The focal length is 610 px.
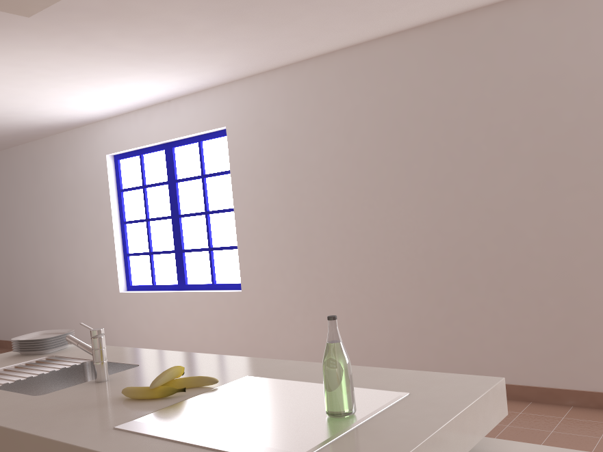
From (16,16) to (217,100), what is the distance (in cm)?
218

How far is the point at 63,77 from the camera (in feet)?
14.8

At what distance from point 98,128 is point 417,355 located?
4048 millimetres

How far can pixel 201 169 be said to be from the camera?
5.57 metres

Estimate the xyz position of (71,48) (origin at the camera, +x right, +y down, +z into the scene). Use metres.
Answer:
(-1.47, -1.13, 3.86)

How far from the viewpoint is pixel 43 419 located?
1.60 m

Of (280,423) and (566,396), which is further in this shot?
(566,396)

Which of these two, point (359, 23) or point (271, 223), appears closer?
point (359, 23)

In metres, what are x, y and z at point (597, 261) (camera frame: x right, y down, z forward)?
(1.72, 0.21, 3.55)

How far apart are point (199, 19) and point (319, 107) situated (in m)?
1.34

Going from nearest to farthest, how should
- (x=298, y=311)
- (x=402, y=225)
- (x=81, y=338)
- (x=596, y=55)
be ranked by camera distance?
(x=596, y=55)
(x=402, y=225)
(x=298, y=311)
(x=81, y=338)

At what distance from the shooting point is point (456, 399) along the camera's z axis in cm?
146

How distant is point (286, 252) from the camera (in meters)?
4.92

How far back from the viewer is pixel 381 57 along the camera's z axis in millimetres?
4303

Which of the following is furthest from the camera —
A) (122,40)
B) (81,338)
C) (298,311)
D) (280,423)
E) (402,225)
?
(81,338)

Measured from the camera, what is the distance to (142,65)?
4.39 metres

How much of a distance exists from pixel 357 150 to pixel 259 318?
1682 mm

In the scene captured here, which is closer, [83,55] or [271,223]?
[83,55]

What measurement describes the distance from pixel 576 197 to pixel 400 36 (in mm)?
1593

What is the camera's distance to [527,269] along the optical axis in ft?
12.4

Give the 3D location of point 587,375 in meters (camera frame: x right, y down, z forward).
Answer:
(1.70, 0.89, 3.62)

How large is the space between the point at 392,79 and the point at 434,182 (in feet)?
2.60

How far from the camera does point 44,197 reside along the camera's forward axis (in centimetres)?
700
